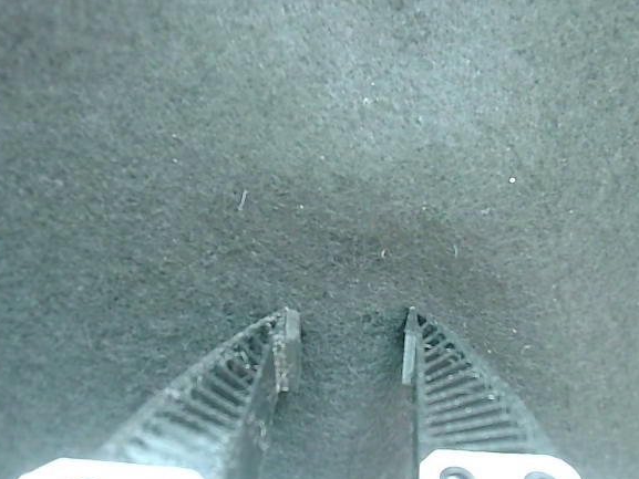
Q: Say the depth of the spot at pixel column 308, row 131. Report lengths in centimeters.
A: 13.3 cm
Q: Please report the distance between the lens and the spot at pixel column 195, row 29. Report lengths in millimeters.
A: 131 mm
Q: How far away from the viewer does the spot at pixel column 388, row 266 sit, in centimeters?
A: 13.5 cm
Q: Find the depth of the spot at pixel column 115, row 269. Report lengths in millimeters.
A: 133 mm
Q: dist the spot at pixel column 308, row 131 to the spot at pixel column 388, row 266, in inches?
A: 1.7 in
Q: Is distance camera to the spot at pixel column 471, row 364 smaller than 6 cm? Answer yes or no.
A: no
